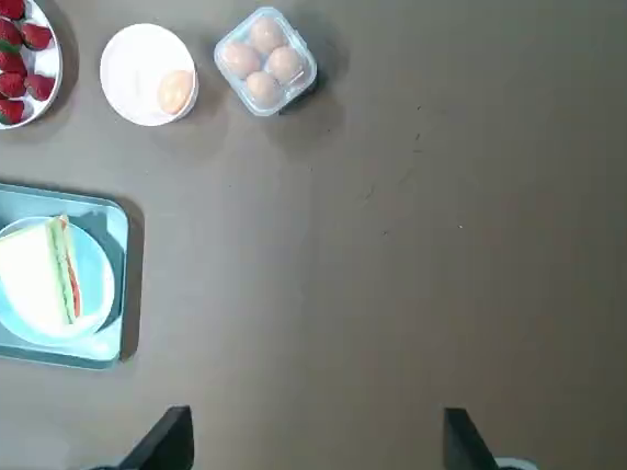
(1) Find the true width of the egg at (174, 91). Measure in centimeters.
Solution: 4.2
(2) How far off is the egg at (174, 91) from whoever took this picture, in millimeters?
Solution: 531
